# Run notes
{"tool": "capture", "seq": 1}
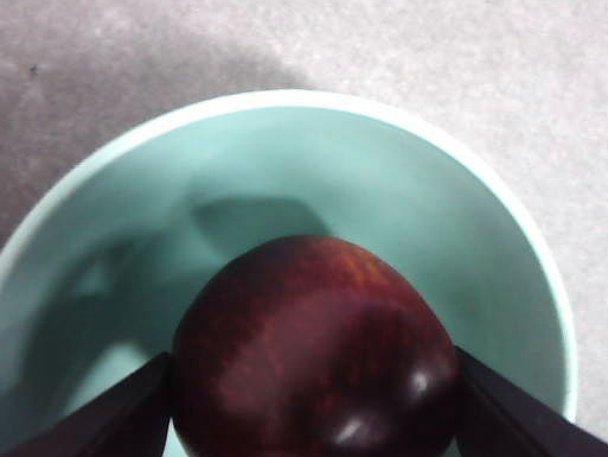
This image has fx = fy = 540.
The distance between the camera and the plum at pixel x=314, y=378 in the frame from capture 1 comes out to 9.8 centimetres.
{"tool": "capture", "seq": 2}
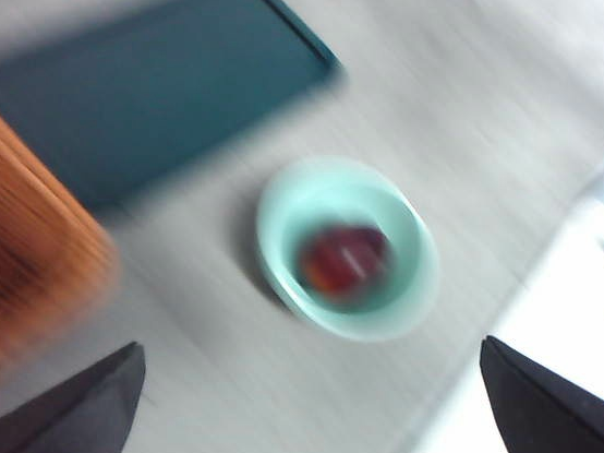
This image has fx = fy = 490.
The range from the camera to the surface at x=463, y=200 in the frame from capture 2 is 45.4 centimetres.
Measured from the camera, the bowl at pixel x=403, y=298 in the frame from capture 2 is 34.4 centimetres away.
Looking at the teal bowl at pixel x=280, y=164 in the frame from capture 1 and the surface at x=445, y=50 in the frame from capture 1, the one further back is the surface at x=445, y=50 in the frame from capture 1.
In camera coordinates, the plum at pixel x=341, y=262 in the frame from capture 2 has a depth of 33.0 centimetres.
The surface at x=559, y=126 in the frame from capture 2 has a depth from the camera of 54.3 centimetres.
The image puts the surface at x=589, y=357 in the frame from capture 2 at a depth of 42.5 centimetres.
